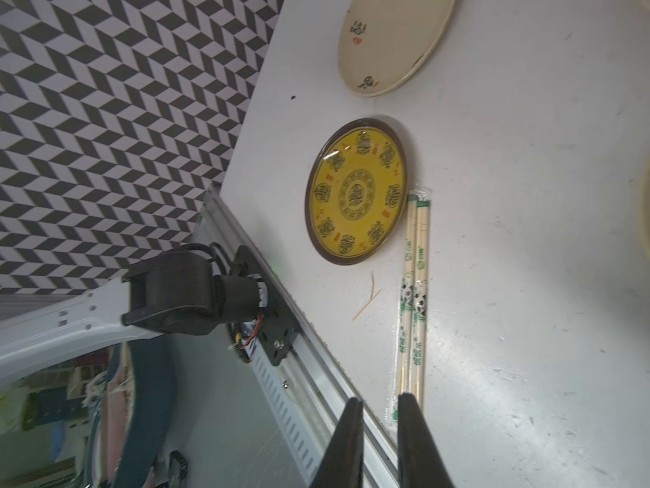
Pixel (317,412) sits 31.3 centimeters from the camera.
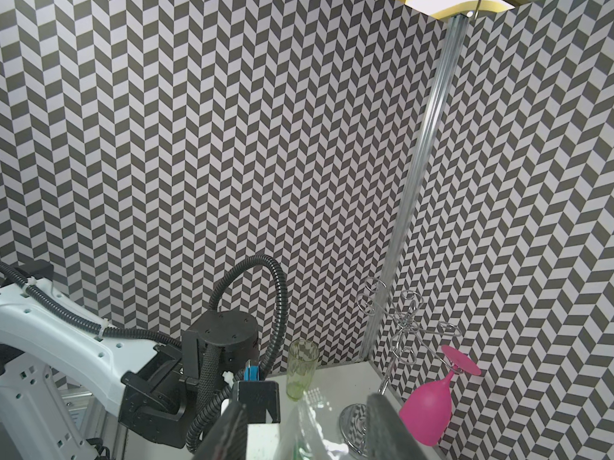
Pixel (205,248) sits 68.0 centimeters from the camera.
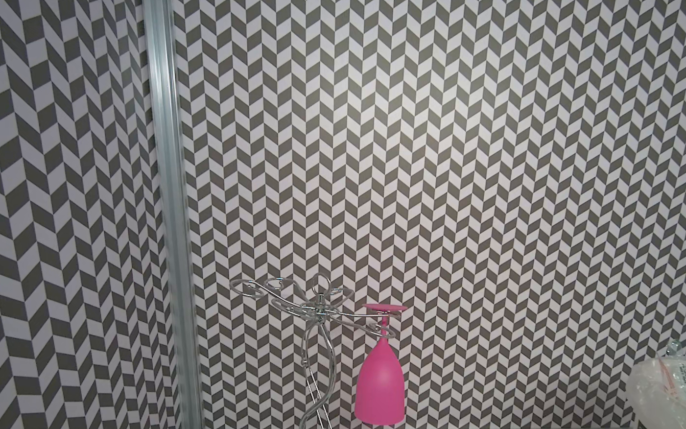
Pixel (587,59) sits 60.0 centimeters from the camera.
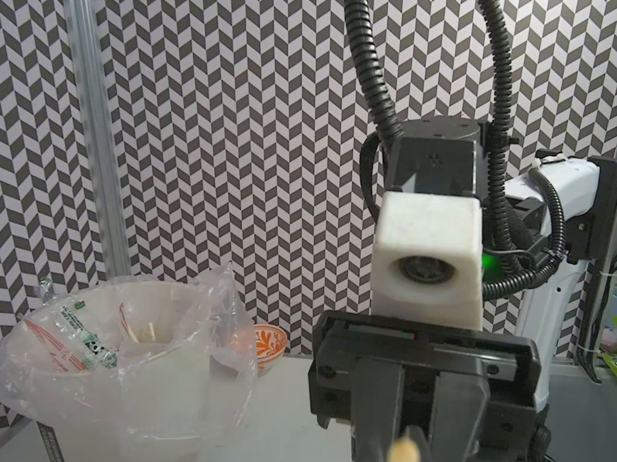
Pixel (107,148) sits 78.5 centimeters from the camera.
